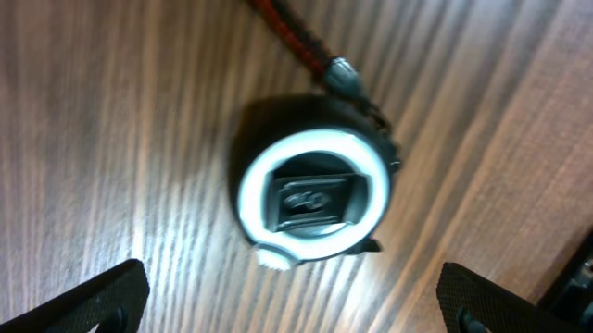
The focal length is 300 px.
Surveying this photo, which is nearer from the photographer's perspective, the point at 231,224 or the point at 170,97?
the point at 170,97

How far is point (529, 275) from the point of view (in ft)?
0.548

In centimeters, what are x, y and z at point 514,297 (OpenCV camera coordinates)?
(5.1, 3.0, 6.9)

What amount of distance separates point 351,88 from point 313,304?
111 millimetres

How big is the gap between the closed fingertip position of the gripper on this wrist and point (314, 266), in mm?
54

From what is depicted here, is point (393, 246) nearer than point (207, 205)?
No

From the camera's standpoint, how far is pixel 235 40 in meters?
0.102

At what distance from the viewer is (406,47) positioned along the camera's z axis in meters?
0.109

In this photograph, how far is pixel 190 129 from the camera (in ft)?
0.367

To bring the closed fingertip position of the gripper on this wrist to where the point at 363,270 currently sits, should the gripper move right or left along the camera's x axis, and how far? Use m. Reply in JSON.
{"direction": "right", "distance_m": 0.035}

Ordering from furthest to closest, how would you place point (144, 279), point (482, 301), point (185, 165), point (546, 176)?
point (546, 176) > point (185, 165) > point (144, 279) > point (482, 301)

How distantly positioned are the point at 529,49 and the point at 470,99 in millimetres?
28

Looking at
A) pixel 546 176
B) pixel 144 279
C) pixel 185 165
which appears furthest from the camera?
pixel 546 176

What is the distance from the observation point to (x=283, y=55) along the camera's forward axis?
10.6 cm

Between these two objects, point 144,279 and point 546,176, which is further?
point 546,176

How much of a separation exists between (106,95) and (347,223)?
93mm

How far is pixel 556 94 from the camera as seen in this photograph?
124mm

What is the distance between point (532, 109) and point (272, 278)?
0.451 ft

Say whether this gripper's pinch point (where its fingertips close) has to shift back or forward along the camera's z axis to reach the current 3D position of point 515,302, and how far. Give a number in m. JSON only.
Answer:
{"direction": "back", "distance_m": 0.029}

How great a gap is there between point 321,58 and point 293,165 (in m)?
0.044

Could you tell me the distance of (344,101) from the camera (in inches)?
4.39

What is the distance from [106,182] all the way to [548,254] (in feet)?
0.726

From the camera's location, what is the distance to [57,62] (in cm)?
9.7

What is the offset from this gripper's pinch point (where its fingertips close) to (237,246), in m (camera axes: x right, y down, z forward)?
(-0.025, 0.002, 0.041)

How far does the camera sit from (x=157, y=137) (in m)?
0.111

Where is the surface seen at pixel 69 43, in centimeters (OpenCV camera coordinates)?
(-7.2, -3.9, 9.6)

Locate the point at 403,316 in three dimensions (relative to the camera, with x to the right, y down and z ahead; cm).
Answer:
(6.2, 8.5, 16.8)
